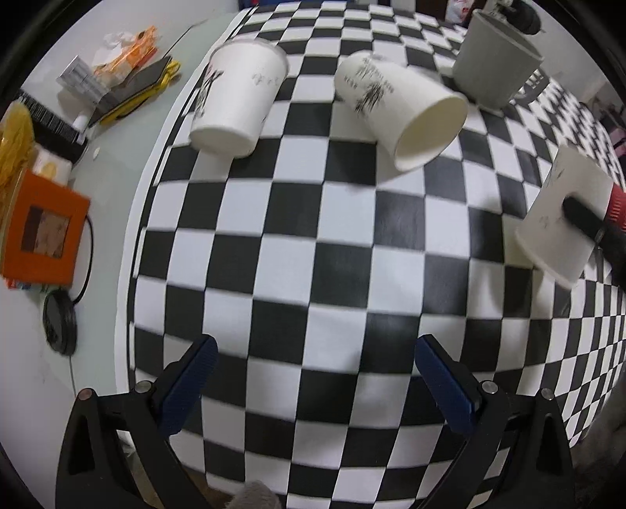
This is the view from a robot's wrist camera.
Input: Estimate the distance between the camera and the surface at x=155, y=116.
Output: 207 mm
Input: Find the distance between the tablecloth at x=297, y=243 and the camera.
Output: 169 mm
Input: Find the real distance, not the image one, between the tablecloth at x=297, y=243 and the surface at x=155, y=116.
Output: 252 mm
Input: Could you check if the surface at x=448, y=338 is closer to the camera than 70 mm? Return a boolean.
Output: false
